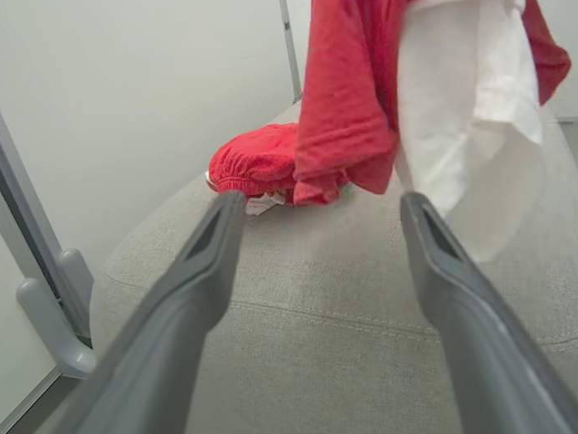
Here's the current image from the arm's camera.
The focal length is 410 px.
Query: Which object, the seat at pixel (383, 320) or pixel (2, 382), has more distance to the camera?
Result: pixel (2, 382)
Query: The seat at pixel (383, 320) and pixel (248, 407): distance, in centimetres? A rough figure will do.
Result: 17 cm
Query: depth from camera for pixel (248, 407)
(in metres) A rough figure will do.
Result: 0.41 m
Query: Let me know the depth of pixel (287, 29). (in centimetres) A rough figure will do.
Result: 133 cm
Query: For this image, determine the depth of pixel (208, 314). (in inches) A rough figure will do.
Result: 3 in
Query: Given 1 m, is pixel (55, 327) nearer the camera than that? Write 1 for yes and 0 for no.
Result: 1
